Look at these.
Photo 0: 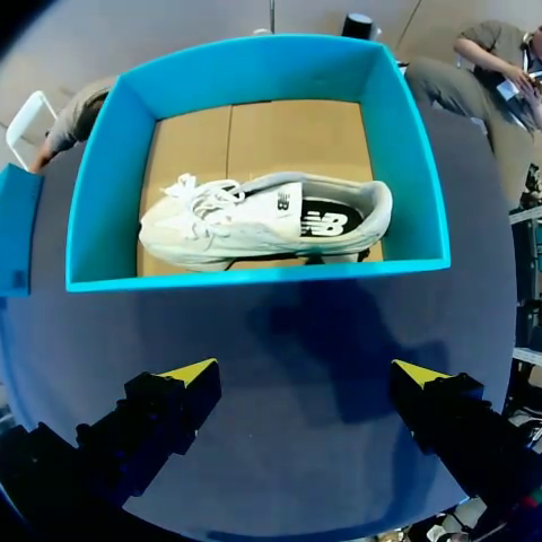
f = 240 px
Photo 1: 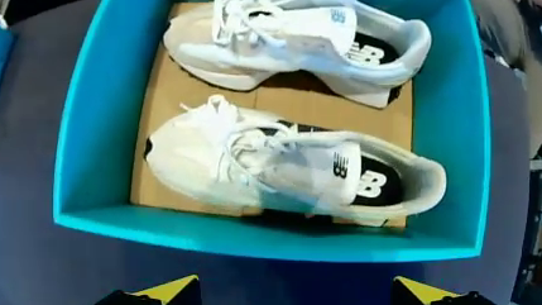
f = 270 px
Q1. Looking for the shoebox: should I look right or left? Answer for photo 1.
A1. right

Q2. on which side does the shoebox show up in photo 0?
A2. left

